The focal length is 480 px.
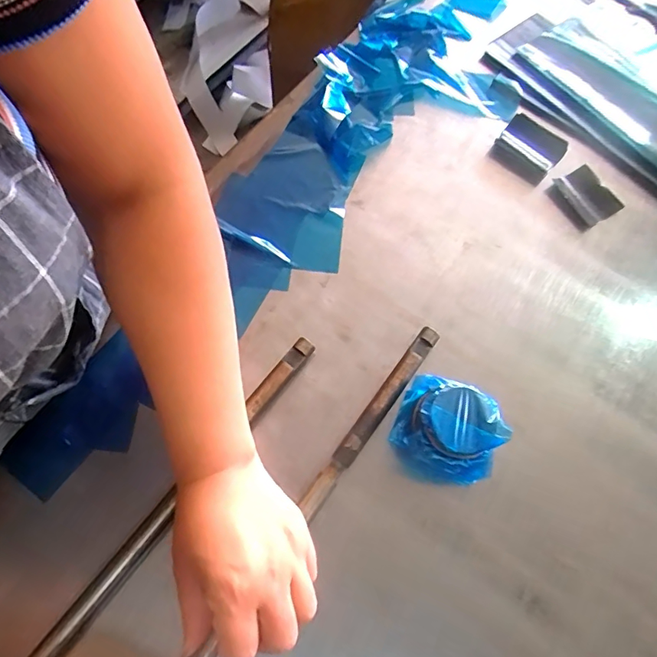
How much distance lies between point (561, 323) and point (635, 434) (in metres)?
0.11

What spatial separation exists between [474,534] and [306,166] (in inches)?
15.17

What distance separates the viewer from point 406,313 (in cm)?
43.2

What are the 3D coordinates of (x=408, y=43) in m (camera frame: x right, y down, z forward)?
(0.098, -0.351, 0.590)

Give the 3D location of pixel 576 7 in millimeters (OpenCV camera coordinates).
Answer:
(326, -423, 632)

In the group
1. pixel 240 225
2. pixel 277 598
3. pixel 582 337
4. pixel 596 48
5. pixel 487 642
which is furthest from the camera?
pixel 596 48

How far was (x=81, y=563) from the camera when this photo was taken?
0.35 m

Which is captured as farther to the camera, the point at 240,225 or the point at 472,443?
the point at 240,225

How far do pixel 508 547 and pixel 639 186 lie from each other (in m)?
0.39

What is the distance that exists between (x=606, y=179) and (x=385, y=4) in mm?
351

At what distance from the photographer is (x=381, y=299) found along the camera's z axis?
43.8 cm

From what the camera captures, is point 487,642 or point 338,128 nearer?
point 487,642

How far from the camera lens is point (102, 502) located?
0.37 metres

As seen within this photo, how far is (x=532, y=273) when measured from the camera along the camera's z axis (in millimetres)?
457

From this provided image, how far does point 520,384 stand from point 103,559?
13.96 inches

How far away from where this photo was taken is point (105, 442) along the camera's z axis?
0.38 meters

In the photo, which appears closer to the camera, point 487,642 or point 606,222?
point 487,642

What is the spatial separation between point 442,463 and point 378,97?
1.380 ft

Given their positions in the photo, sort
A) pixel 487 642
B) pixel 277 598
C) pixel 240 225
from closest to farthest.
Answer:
pixel 277 598, pixel 487 642, pixel 240 225

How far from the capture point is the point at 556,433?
1.276ft

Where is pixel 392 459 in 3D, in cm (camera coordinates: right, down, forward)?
(5.2, 10.7, 39.2)

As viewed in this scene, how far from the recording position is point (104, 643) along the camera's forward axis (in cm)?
33.2

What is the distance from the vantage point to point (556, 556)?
1.173ft
